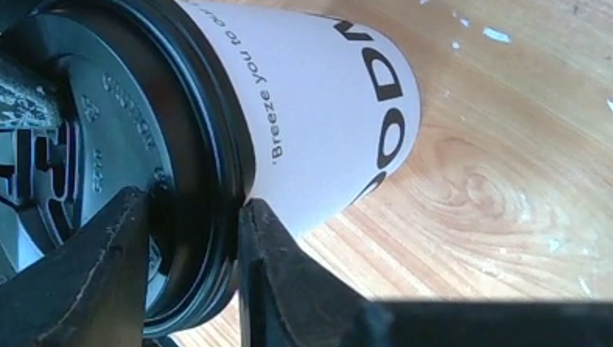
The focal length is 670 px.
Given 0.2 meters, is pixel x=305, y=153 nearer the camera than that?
Yes
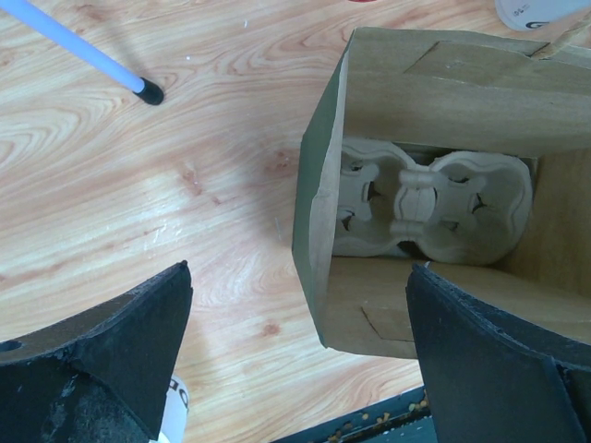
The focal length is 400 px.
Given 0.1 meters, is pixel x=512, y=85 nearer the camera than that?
No
